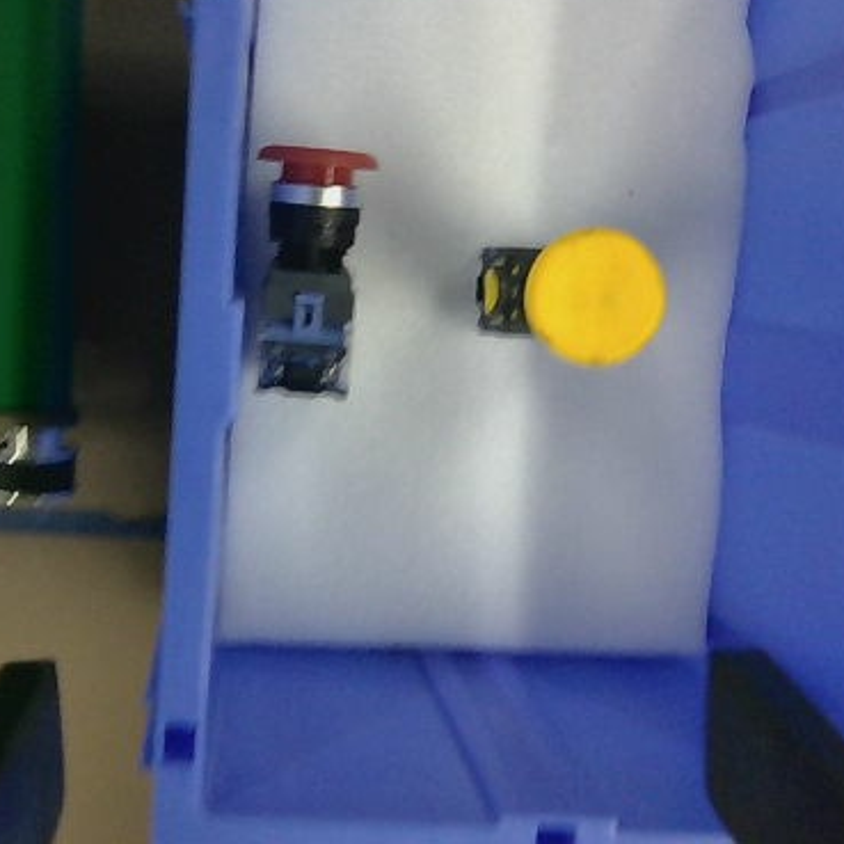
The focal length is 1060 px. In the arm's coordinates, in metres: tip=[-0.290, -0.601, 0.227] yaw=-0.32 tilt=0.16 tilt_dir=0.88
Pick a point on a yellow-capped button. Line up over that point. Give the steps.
Yellow-capped button: pixel (591, 298)
Going straight down, the gripper lands at: (301, 488)
Gap right in the picture ≈ 0.077 m
Gap up in the picture ≈ 0.059 m
Picture right, in the arm's axes = (cos(yaw), sin(yaw)) = (cos(-0.32), sin(-0.32)) = (0.949, -0.315)
Picture up, in the arm's axes = (-sin(yaw), cos(yaw)) = (0.315, 0.949)
Move = gap right · picture right + gap up · picture up = 0.077 · (0.949, -0.315) + 0.059 · (0.315, 0.949) = (0.092, 0.032) m
Target = tip + move = (-0.290, -0.601) + (0.092, 0.032) = (-0.198, -0.569) m
Distance to move = √(0.092² + 0.032²) = 0.097 m
Lined up before the move (within 0.02 m)? 0.097 ≥ 0.02, so no
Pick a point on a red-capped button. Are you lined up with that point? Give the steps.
Red-capped button: pixel (314, 259)
Going straight down, the gripper lands at: (301, 488)
Gap right in the picture ≈ 0.005 m
Gap up in the picture ≈ 0.075 m
Picture right, in the arm's axes = (cos(yaw), sin(yaw)) = (cos(-0.32), sin(-0.32)) = (0.949, -0.315)
Picture up, in the arm's axes = (-sin(yaw), cos(yaw)) = (0.315, 0.949)
Move = gap right · picture right + gap up · picture up = 0.005 · (0.949, -0.315) + 0.075 · (0.315, 0.949) = (0.028, 0.070) m
Target = tip + move = (-0.290, -0.601) + (0.028, 0.070) = (-0.262, -0.531) m
Distance to move = √(0.028² + 0.070²) = 0.075 m
Lined up (within 0.02 m)? 0.075 ≥ 0.02, so no
